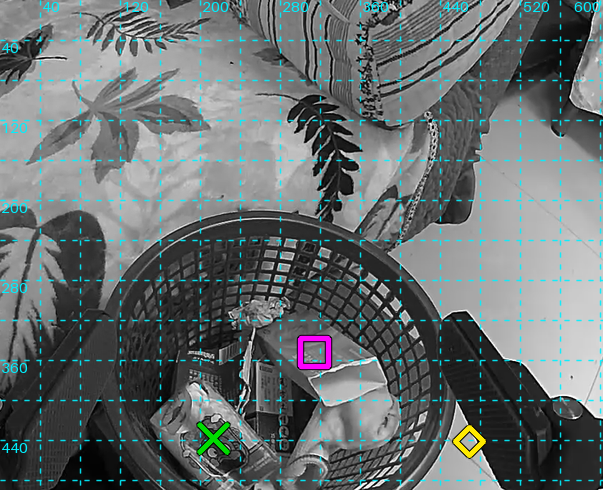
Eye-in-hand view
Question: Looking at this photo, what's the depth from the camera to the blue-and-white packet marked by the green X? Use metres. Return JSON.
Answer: {"result_m": 0.257}

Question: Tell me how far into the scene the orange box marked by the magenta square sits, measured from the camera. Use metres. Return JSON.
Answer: {"result_m": 0.288}

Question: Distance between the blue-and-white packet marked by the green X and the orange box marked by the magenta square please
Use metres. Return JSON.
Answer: {"result_m": 0.087}

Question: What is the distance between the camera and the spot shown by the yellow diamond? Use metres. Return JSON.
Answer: {"result_m": 0.695}

